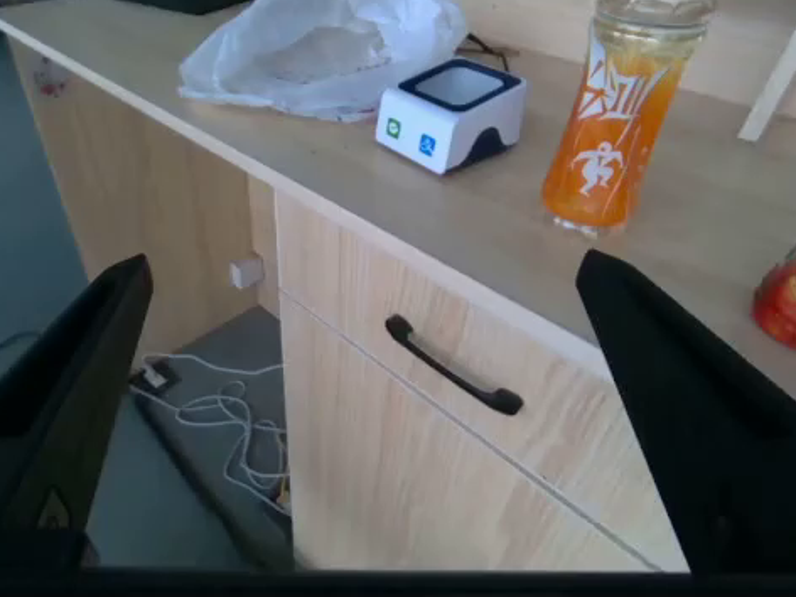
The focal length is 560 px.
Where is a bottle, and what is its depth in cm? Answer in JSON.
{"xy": [646, 31], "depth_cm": 32.6}
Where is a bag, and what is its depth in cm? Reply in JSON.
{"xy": [306, 58], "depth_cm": 77.0}
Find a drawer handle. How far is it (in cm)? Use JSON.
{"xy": [501, 400], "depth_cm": 41.1}
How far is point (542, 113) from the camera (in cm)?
62.4
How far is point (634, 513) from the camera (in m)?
0.382
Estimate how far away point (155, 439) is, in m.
1.499
